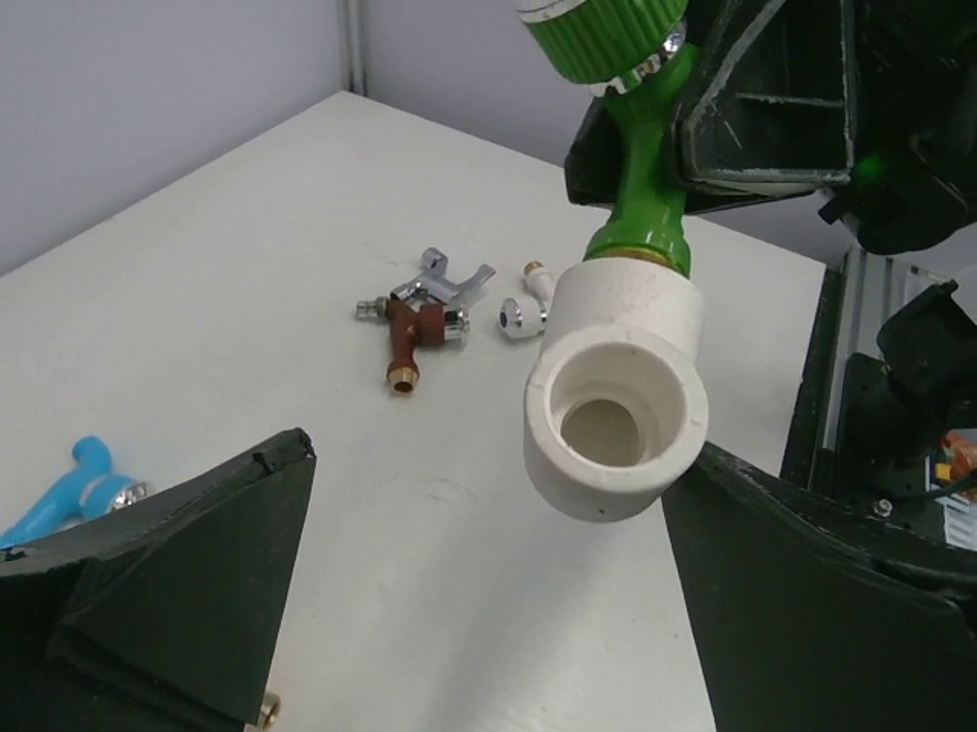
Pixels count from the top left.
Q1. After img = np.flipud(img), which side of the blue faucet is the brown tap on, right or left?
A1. right

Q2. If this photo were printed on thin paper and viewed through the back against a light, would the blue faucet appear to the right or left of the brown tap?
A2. right

